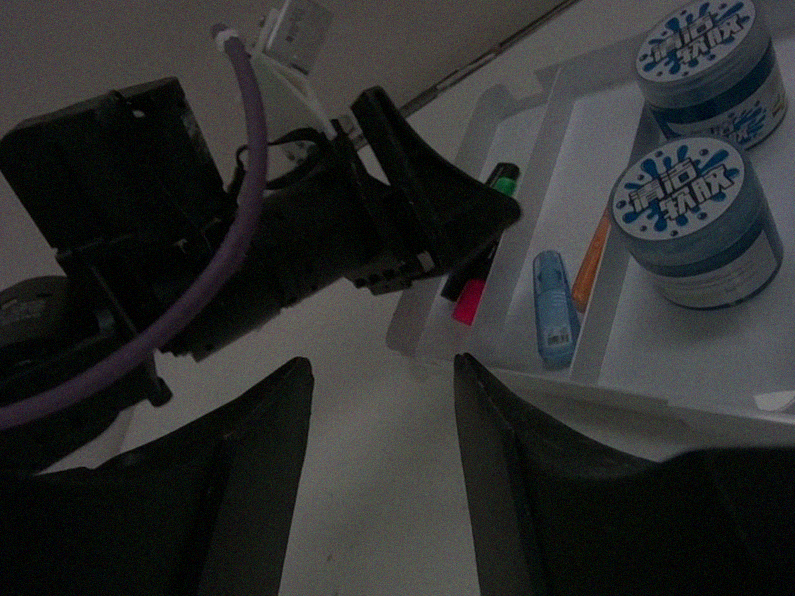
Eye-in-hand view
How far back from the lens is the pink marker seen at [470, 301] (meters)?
I'd estimate 0.370 m.
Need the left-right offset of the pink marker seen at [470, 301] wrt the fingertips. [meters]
0.059 m to the right, more or less.
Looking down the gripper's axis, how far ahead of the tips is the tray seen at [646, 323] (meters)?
0.093 m along the approach axis.
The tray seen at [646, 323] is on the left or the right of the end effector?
From what I can see, right.
